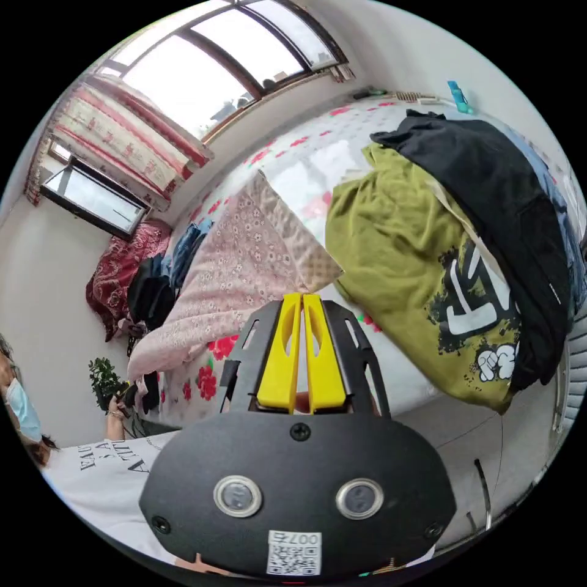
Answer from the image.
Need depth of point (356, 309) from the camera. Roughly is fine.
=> I'd estimate 34 cm.
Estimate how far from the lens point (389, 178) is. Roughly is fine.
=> About 32 cm from the camera.
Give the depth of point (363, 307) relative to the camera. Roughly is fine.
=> Maybe 32 cm.
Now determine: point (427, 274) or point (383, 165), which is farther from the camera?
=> point (383, 165)
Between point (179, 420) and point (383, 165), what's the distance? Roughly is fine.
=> I'd say 119 cm.
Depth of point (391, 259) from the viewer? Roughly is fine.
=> It's roughly 32 cm from the lens.
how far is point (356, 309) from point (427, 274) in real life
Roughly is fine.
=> I get 16 cm.
